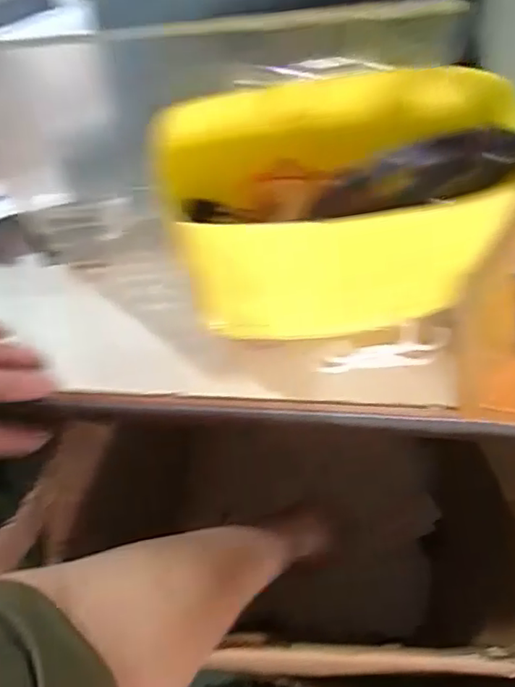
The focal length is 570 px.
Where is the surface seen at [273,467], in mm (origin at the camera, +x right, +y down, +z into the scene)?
(24, 184, 822)

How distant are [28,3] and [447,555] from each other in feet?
2.342

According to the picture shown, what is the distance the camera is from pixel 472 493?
73.0 cm

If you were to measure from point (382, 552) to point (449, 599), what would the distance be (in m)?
0.105

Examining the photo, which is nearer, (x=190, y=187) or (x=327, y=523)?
(x=190, y=187)

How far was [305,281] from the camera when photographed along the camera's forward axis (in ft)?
0.815

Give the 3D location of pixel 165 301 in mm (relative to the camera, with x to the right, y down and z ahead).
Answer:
(-55, -23, 347)

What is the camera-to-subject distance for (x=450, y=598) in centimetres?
69.7

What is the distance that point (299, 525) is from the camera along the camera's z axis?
466mm

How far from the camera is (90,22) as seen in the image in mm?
389

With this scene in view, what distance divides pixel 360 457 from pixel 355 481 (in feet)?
0.112

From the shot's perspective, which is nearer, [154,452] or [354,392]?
[354,392]

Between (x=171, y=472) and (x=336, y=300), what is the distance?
1.194 feet

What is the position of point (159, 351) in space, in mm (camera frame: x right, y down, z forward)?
(-56, 6, 333)

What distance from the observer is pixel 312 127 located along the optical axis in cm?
25.8

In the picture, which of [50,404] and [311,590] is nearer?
[50,404]

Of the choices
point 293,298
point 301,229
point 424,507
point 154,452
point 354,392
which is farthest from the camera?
point 424,507

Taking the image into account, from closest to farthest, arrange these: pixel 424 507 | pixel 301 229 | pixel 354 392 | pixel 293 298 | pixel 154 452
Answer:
pixel 301 229
pixel 293 298
pixel 354 392
pixel 154 452
pixel 424 507

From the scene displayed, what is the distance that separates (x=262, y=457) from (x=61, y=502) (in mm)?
417

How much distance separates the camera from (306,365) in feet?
1.050

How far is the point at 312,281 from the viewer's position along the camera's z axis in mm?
248

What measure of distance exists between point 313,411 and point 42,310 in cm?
17.3

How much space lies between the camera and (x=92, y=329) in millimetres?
343
